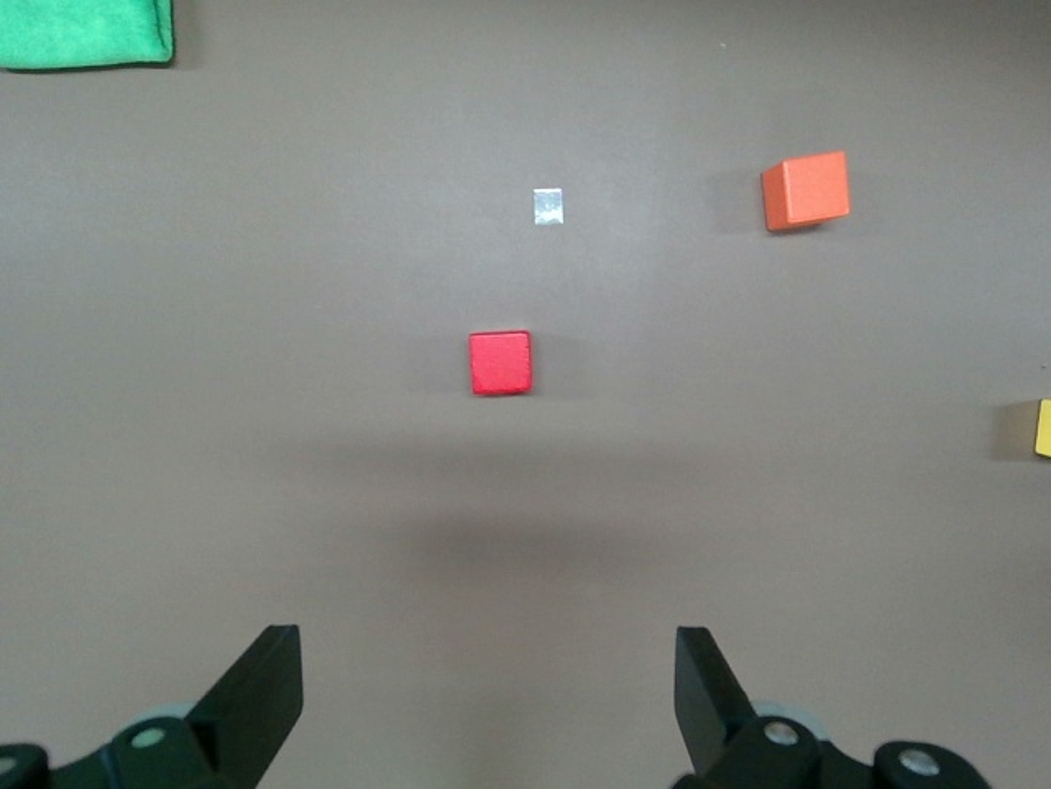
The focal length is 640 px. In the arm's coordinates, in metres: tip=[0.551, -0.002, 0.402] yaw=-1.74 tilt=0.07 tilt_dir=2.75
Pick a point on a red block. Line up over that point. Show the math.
Red block: pixel (501, 360)
Where the gripper would land: (526, 397)
Error right in the picture ≈ -0.018 m
Error up in the picture ≈ 0.039 m
Picture right, in the arm's axes = (cos(yaw), sin(yaw)) = (cos(-1.74), sin(-1.74)) = (-0.168, -0.986)
Picture up, in the arm's axes = (-sin(yaw), cos(yaw)) = (0.986, -0.168)
Move = error right * picture right + error up * picture up = -0.018 * (-0.168, -0.986) + 0.039 * (0.986, -0.168) = (0.041, 0.011) m
New position = tip + move = (0.551, -0.002) + (0.041, 0.011) = (0.592, 0.009) m
Distance to move = sqrt(0.041^2 + 0.011^2) = 0.042 m
Already lined up (within 0.02 m)? 0.042 >= 0.02, so no
